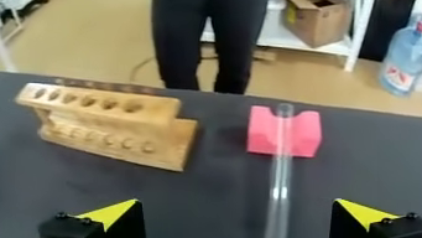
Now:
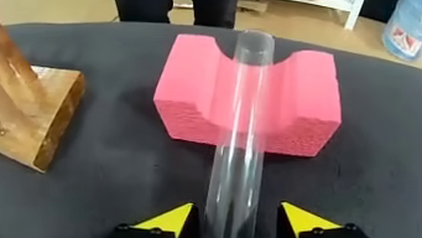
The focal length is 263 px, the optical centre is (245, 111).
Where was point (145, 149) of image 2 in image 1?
[237, 157]
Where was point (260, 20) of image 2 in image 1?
[270, 68]
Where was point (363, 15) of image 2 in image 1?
[360, 57]
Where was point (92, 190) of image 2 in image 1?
[213, 176]
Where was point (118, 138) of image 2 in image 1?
[222, 153]
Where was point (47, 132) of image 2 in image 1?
[185, 150]
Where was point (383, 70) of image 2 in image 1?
[349, 115]
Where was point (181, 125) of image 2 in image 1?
[256, 145]
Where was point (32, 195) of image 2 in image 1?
[174, 182]
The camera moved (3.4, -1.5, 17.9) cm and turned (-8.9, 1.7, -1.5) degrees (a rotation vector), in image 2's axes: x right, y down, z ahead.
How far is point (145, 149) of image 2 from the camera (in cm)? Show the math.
Match in image 1: (237, 157)
Lens distortion: too large to triangulate
Estimated depth ≈ 13.3 cm
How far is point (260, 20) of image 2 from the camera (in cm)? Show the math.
Match in image 1: (270, 68)
Lens distortion: too large to triangulate
Estimated depth ≈ 136.1 cm
